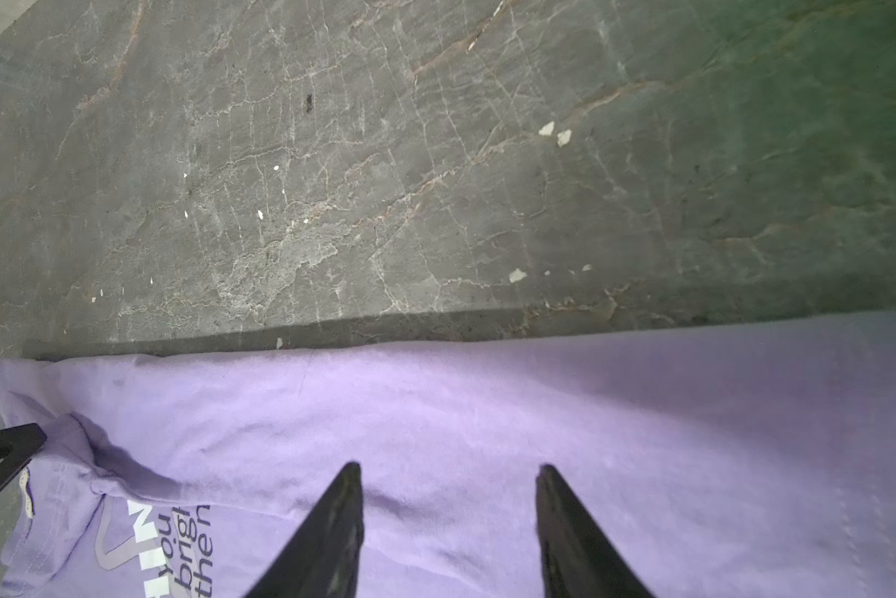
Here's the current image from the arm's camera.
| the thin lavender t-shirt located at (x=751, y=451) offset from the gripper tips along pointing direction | 13mm. |
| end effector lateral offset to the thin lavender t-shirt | Right 92mm. |
